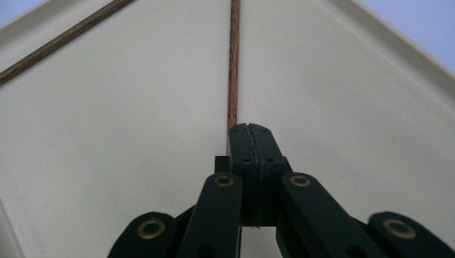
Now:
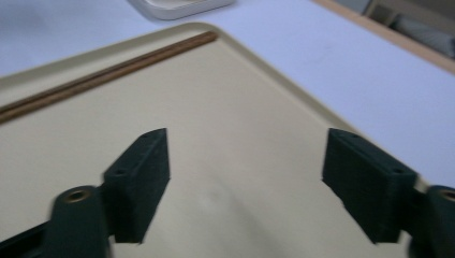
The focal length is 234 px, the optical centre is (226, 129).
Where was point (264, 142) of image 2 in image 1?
[307, 102]
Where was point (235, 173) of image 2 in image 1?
hidden
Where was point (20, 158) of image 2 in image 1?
[30, 142]
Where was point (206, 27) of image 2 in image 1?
out of view
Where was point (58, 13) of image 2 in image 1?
out of view
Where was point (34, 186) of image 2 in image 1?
[50, 174]
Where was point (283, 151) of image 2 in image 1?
[334, 113]
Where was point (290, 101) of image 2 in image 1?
[347, 33]
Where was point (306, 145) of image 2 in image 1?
[367, 103]
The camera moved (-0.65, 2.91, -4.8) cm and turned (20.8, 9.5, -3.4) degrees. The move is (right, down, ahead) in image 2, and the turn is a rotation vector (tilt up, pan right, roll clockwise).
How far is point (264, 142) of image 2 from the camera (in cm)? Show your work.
In image 1: (307, 102)
Lens distortion: small
With the camera's turn undone = (307, 102) rotated by (-20.8, -9.5, 3.4) degrees = (266, 191)
Disparity in y = 191 − 142 = 49 px
Pixels from centre = 191 − 129 = 62 px
Depth = (focal length × move down − pixels from centre × move ahead) ÷ disparity = (234 × 2.91 − 62 × (-4.8)) ÷ 49 = (680.94 − (-297.6)) ÷ 49 = 978.54 ÷ 49 = 20.0 cm
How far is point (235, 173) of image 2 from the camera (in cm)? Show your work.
In image 1: hidden, so can't triangulate
Estimated depth ≈ 17.8 cm
